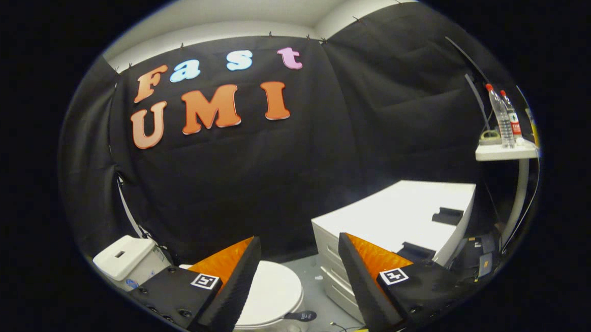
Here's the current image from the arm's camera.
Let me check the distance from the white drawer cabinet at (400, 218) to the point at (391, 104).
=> A string stretched from the white drawer cabinet at (400, 218) to the point at (391, 104) would measure 975 mm.
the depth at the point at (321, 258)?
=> The point at (321, 258) lies at roughly 547 mm from the camera.
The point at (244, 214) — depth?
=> From where the picture was taken, the point at (244, 214) is about 1104 mm away.
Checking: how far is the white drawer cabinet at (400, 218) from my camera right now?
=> From the lens, the white drawer cabinet at (400, 218) is about 390 mm away.
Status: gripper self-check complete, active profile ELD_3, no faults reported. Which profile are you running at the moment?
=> Profile ELD_3.
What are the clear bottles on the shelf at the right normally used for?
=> They are normally used for holding drinks such as water.
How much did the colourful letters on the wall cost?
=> I can't tell what the letters cost from a photo.
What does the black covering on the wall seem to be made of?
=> It seems to be made of fabric, hung up like a curtain.
